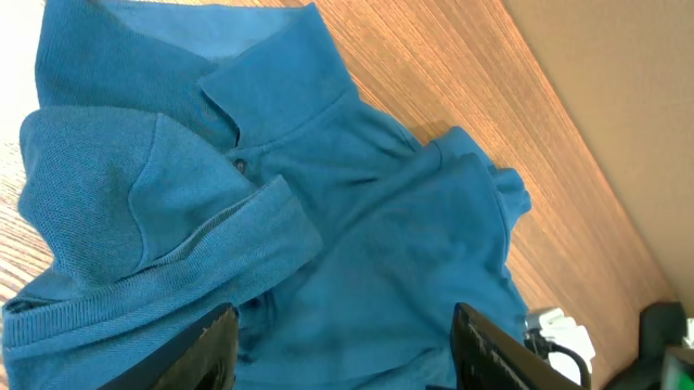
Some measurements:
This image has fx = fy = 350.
Work out how far left or right the collar near x=272, y=91 is from the claw. Answer in inches.
left 2.3 inches
Report the distance the collar near x=272, y=91 lies ahead of the fingertips along the gripper's heading. Answer in inches.
8.4 inches
For pointing straight at the collar near x=272, y=91, is the needed shift up or down in the camera frame?
up
